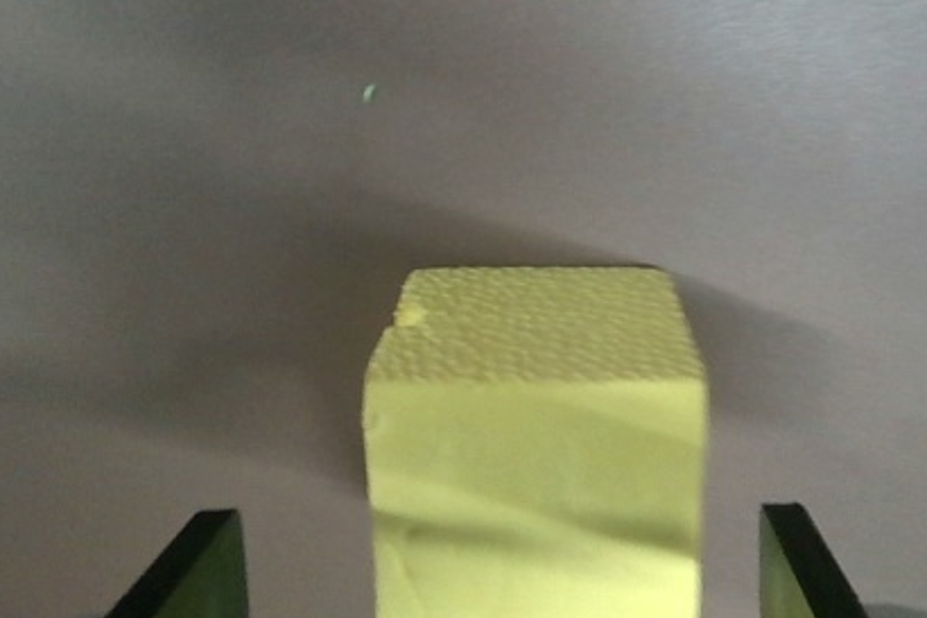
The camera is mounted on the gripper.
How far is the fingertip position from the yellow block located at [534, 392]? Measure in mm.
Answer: 34 mm
